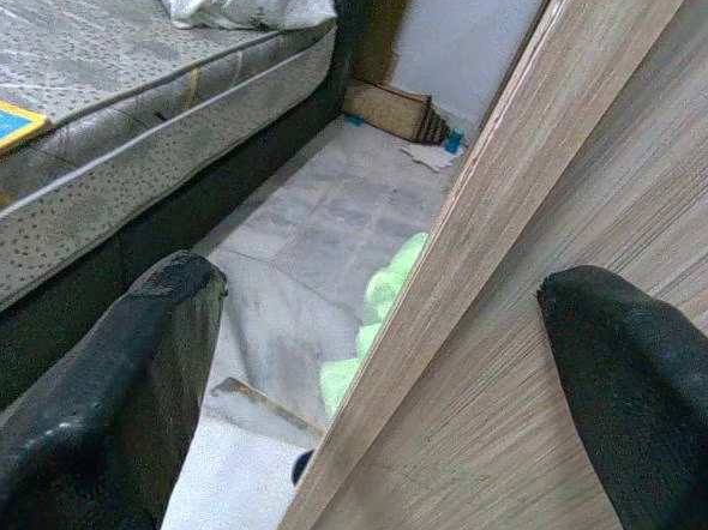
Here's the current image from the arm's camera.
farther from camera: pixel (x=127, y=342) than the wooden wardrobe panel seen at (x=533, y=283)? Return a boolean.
False
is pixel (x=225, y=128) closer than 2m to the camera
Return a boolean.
True
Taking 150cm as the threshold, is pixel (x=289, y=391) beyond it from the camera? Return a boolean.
False
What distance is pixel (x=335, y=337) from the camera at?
Roughly 1.021m from the viewpoint.
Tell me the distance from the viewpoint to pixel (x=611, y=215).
The camera is 0.094m from pixel (x=611, y=215).
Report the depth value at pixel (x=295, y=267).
Roughly 1.125m.
